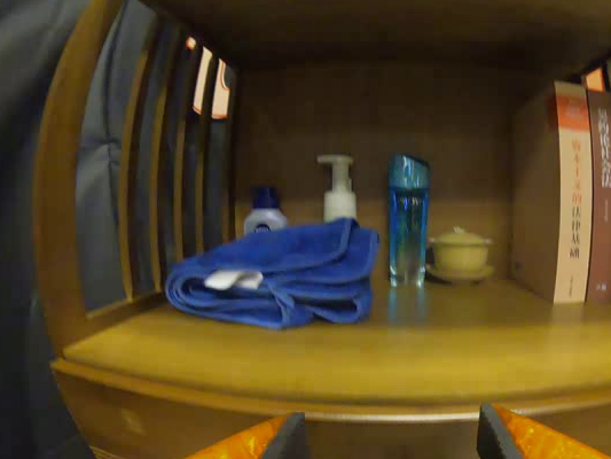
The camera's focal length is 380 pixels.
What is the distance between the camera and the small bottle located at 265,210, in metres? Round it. 0.54
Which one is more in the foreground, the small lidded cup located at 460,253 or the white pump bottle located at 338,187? small lidded cup
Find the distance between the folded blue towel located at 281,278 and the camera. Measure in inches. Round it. 12
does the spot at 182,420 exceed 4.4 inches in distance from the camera yes
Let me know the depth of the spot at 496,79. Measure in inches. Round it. 20
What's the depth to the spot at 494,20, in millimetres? 356
